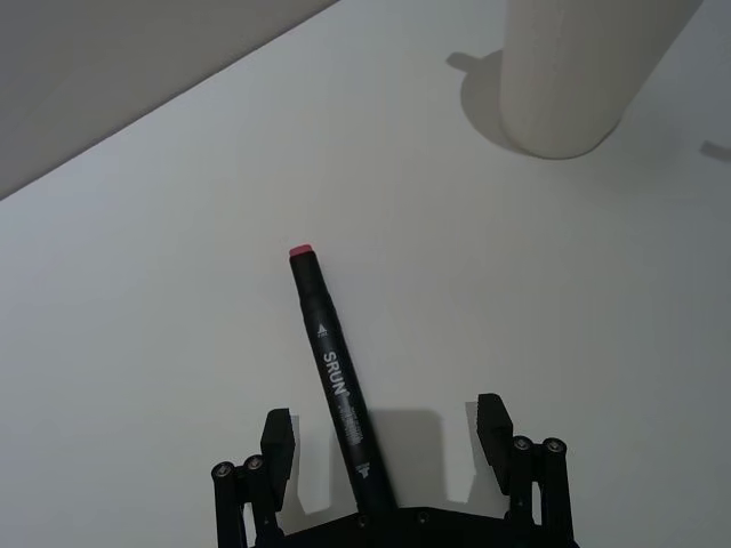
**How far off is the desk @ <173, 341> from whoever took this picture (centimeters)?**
21.1

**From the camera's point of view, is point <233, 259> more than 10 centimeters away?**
Yes

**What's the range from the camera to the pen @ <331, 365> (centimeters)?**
18.8

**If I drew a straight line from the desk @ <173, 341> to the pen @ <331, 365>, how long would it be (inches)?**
3.2

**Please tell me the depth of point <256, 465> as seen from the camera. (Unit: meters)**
0.149

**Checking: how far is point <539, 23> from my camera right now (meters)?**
0.185

